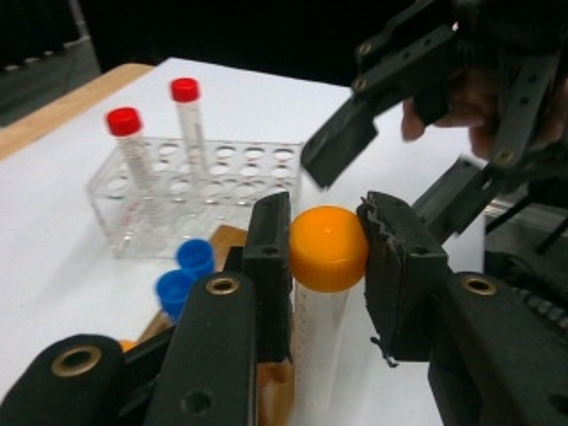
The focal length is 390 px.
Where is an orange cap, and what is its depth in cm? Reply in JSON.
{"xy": [329, 242], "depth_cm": 8.5}
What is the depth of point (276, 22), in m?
1.01
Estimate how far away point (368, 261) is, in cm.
8.9
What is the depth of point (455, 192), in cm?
13.5
